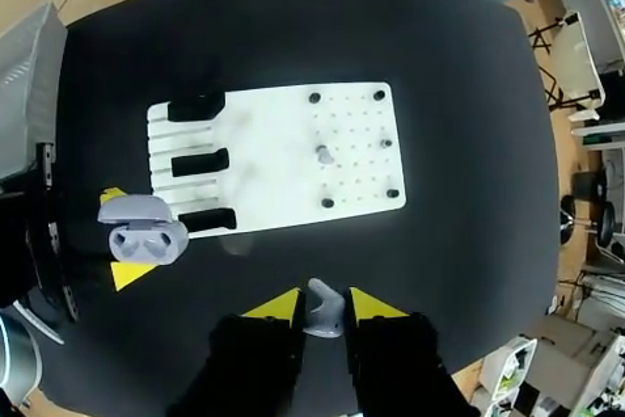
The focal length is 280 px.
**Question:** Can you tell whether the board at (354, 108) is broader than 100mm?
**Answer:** yes

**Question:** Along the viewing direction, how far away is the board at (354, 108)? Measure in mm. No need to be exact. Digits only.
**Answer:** 318

